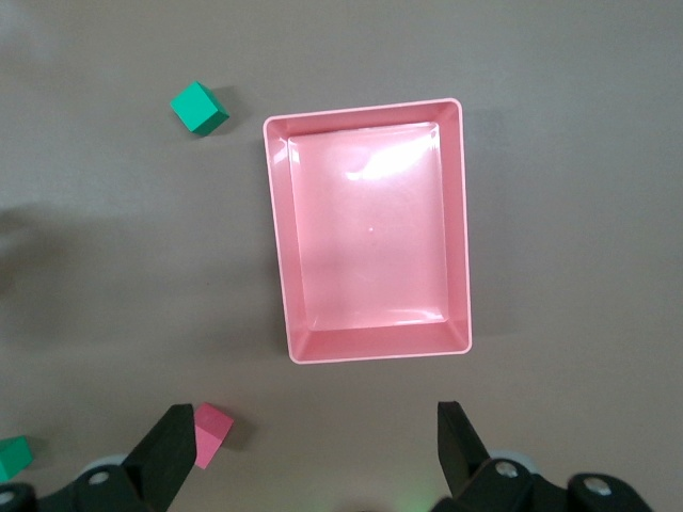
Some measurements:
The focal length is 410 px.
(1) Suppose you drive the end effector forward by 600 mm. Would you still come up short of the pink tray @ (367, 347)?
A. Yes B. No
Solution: B
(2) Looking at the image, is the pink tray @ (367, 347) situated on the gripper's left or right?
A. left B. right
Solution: B
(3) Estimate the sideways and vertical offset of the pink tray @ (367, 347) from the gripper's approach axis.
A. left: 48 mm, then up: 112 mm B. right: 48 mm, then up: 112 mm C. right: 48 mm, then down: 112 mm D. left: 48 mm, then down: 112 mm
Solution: C
